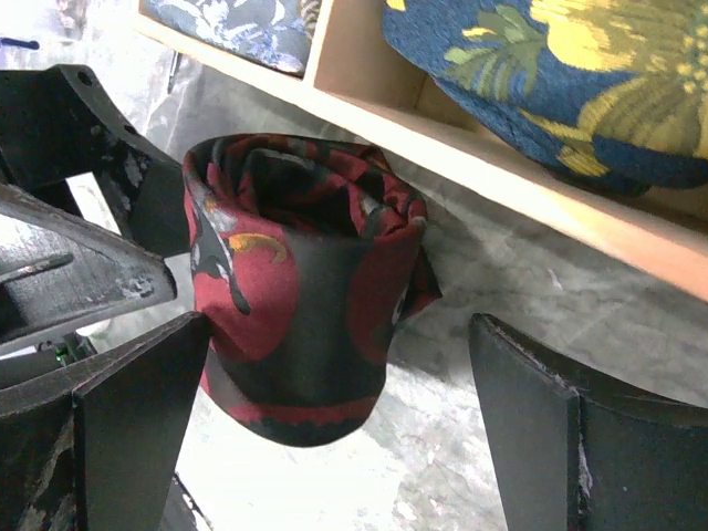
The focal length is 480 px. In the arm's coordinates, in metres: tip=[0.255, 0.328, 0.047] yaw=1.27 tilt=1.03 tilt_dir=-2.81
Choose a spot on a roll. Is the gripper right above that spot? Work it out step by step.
Roll: pixel (305, 288)
Spot straight below the gripper: (337, 323)
Gap right in the picture ≈ 0.015 m, ignoring height (the point only appears left of the landing spot because of the viewpoint)
Gap up in the picture ≈ 0.016 m
Picture right, in the arm's axes = (cos(yaw), sin(yaw)) = (cos(1.27), sin(1.27)) = (0.296, 0.955)
Picture up, in the arm's axes = (-sin(yaw), cos(yaw)) = (-0.955, 0.296)
Move = gap right × picture right + gap up × picture up = 0.015 × (0.296, 0.955) + 0.016 × (-0.955, 0.296) = (-0.011, 0.019) m
Target = tip + move = (0.255, 0.328) + (-0.011, 0.019) = (0.244, 0.347) m
Distance to move = √((-0.011)² + 0.019²) = 0.022 m
Lined up (within 0.02 m)? 0.022 ≥ 0.02, so no
